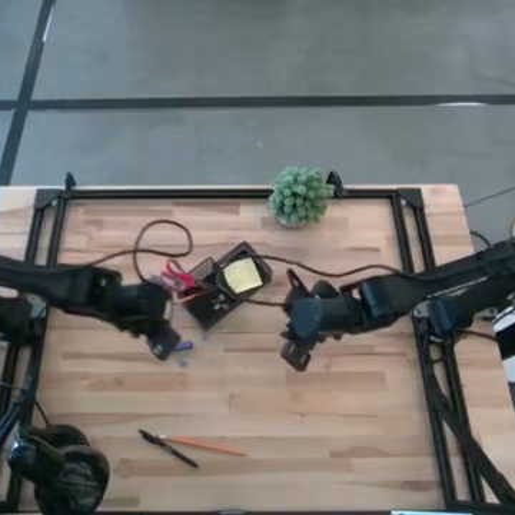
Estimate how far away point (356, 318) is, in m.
0.71
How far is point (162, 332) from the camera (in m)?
0.81
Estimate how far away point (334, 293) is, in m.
0.89
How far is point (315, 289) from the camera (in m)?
0.88
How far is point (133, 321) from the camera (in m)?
0.80
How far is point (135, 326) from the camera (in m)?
0.81
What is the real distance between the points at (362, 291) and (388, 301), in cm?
4.3
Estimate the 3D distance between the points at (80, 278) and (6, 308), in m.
0.27
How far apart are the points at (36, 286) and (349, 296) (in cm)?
48.9
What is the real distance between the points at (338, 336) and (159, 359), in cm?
31.6
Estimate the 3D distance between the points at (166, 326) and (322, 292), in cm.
30.4
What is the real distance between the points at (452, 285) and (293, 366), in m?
0.30
